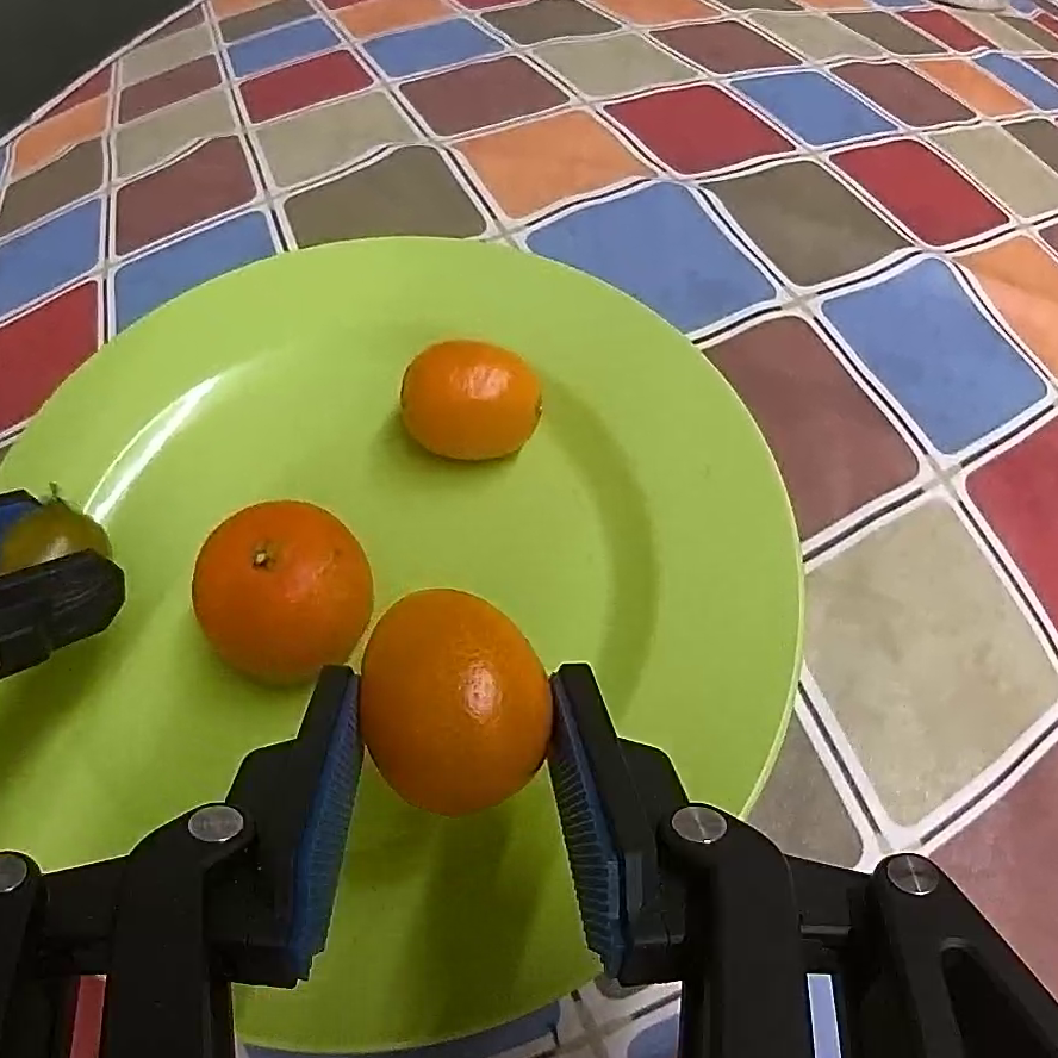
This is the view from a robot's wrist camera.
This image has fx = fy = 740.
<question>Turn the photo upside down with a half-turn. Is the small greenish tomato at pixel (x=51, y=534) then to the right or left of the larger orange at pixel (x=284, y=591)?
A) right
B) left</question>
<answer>A</answer>
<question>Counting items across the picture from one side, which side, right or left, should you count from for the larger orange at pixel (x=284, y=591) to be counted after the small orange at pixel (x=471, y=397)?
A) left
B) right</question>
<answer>B</answer>
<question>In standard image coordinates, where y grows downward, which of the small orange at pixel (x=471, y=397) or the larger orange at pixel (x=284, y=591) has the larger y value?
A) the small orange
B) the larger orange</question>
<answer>B</answer>
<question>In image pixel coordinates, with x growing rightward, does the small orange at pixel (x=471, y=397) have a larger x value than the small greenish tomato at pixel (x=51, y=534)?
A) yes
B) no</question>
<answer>A</answer>
